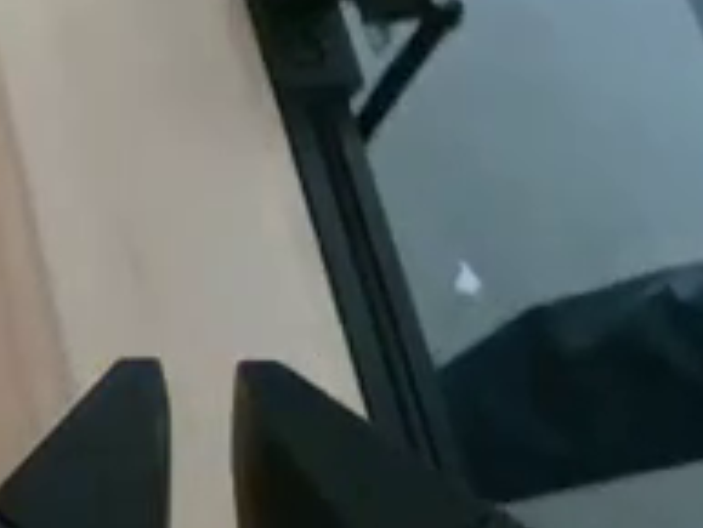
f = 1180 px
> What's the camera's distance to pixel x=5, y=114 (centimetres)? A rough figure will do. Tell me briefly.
I'd estimate 21 cm.
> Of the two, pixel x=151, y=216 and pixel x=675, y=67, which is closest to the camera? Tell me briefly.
Pixel x=151, y=216 is closest.
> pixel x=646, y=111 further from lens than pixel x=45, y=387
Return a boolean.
true
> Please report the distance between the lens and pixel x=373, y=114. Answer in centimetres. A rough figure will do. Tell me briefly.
Roughly 27 cm.
